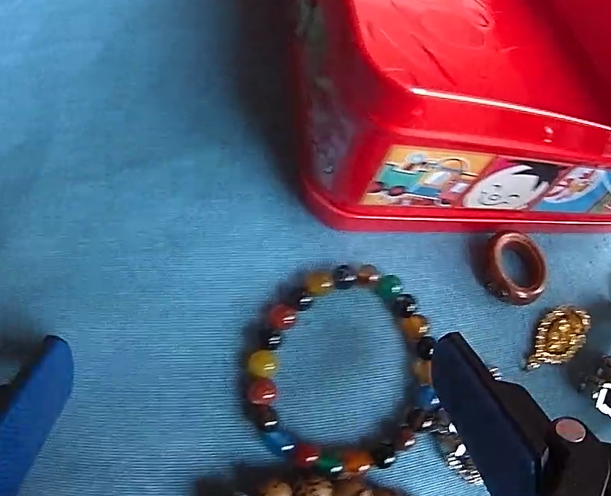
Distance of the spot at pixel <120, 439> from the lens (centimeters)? approx. 10.9 cm
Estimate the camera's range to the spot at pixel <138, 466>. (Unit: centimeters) approx. 10.6 cm
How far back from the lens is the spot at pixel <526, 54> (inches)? approx. 9.2 in
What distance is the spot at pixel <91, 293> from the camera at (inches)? approx. 4.9 in
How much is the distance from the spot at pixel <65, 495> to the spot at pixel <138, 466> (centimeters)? approx. 2.4 cm
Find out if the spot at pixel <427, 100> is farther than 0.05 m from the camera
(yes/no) yes
